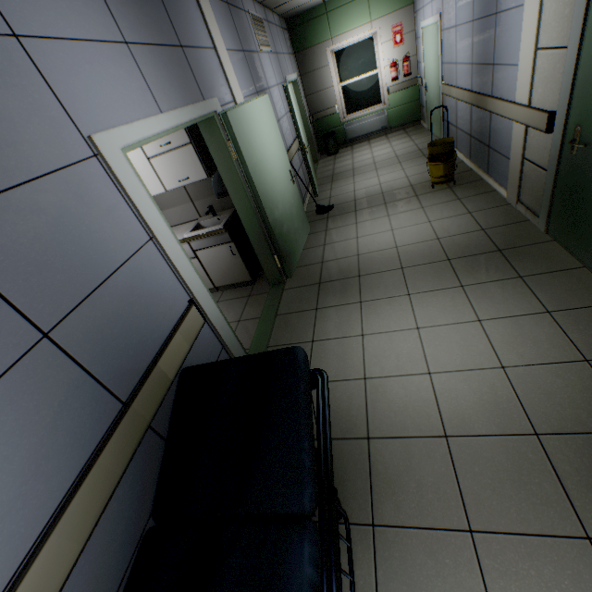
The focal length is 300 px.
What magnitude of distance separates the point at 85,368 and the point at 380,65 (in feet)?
31.6

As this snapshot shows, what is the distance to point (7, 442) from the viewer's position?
39.7 inches

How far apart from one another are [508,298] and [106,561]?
3231 millimetres

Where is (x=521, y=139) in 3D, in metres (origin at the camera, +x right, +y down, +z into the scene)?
(2.50, -1.74, 3.29)

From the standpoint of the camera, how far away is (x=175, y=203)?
4.20 meters

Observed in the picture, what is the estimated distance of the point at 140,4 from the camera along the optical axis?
6.79 ft

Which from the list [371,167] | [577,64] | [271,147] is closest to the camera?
[577,64]

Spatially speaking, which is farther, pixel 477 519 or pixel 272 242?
pixel 272 242

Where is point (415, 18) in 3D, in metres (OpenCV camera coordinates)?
(2.86, -6.63, 7.06)

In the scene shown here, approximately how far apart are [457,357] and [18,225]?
275 cm

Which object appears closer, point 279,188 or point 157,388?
point 157,388

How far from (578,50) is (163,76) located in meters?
3.17

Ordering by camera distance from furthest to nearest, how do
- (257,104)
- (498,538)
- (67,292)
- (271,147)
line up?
1. (271,147)
2. (257,104)
3. (498,538)
4. (67,292)

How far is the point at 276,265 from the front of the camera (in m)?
3.83

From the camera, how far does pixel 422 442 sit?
1.95m

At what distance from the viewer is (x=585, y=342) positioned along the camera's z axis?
2123mm

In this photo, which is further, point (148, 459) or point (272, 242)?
point (272, 242)

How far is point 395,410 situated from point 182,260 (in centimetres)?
185

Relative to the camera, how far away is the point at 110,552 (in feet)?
4.16

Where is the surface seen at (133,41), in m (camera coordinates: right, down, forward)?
(-1.07, -1.67, 1.94)

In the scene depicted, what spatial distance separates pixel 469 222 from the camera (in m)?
3.78

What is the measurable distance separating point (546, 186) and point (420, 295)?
1669 mm

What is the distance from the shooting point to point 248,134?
328 cm
